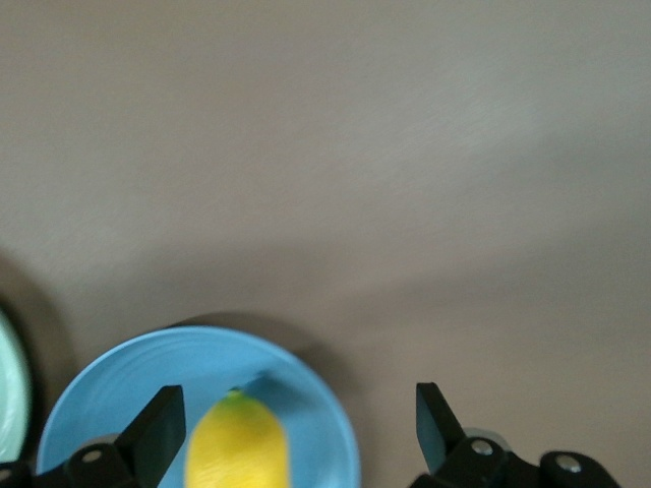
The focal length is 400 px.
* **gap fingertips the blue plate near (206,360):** 114 mm.
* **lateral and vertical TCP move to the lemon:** Left by 39 mm; down by 61 mm.
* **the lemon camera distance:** 219 mm.
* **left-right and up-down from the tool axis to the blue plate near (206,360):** Left by 67 mm; down by 25 mm.
